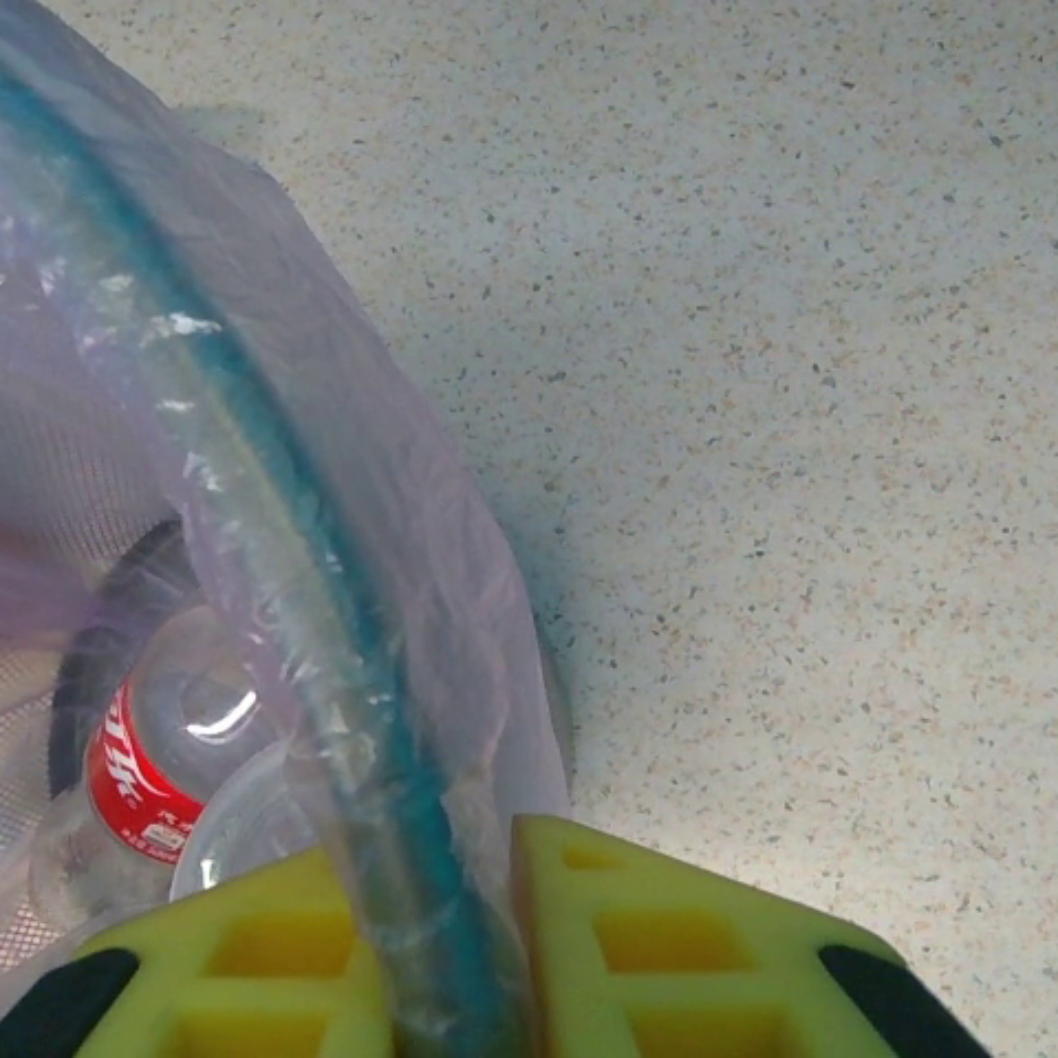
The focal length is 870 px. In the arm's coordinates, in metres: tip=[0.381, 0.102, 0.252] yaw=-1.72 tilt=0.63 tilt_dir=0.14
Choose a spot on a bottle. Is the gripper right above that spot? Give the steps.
Bottle: at (184, 721)
Where the gripper would land: (601, 718)
Offset right in the picture ≈ -0.098 m
Offset up in the picture ≈ 0.007 m
Picture right, in the arm's axes = (cos(yaw), sin(yaw)) = (cos(-1.72), sin(-1.72)) = (-0.149, -0.989)
Picture up, in the arm's axes = (-sin(yaw), cos(yaw)) = (0.989, -0.149)
Move = offset right × picture right + offset up × picture up = -0.098 × (-0.149, -0.989) + 0.007 × (0.989, -0.149) = (0.022, 0.096) m
Goal = tip + move = (0.381, 0.102) + (0.022, 0.096) = (0.403, 0.198) m
Length of the move = √(0.022² + 0.096²) = 0.098 m
Lined up (within 0.02 m)? 0.098 ≥ 0.02, so no
